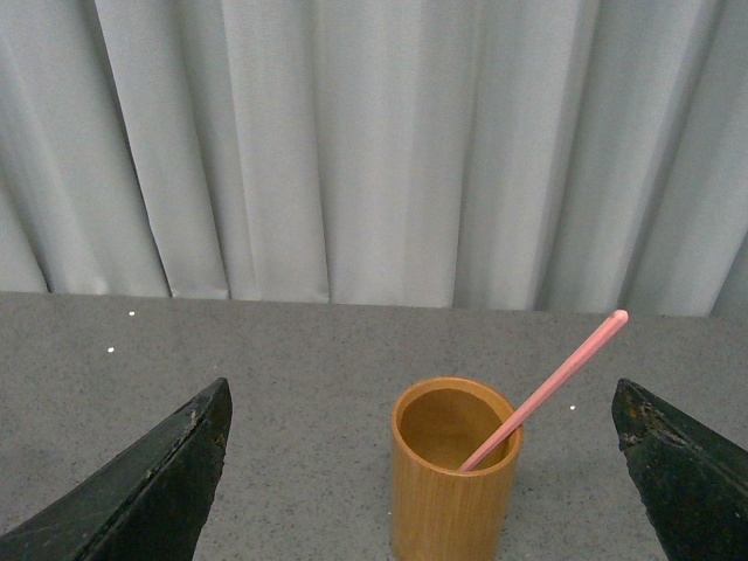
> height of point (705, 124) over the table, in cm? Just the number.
23.6
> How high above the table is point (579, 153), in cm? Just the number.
19.5
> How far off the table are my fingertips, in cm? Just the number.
28.1
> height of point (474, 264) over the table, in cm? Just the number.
4.4
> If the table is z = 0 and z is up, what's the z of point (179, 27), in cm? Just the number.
33.1
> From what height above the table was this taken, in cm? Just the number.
35.2
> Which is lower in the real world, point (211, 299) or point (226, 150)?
point (211, 299)
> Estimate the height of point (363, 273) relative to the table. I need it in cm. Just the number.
3.9
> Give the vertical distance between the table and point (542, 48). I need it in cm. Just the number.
31.4
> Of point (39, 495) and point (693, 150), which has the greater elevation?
point (693, 150)
